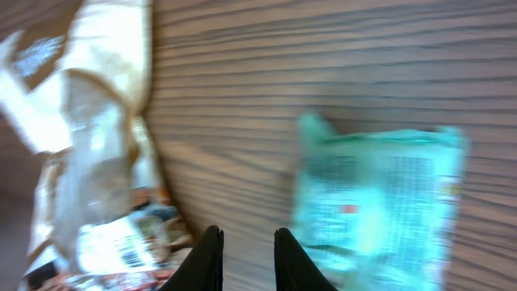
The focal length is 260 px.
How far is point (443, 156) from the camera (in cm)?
11.7
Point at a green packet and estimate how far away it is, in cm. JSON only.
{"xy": [377, 179], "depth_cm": 12.5}
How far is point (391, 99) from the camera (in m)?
0.147
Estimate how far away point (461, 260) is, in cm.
14.1
